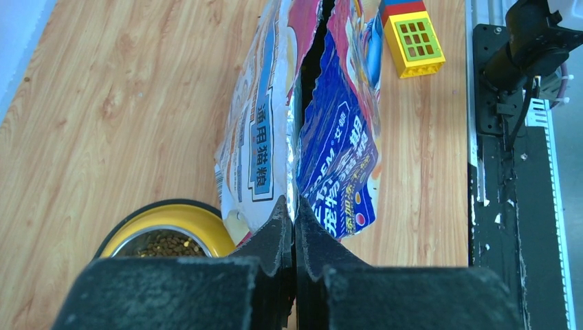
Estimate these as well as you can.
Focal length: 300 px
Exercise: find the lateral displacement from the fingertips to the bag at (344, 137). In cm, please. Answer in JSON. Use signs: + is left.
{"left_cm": -3.1}
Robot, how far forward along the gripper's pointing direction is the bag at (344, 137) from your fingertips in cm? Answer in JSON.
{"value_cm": 5.1}
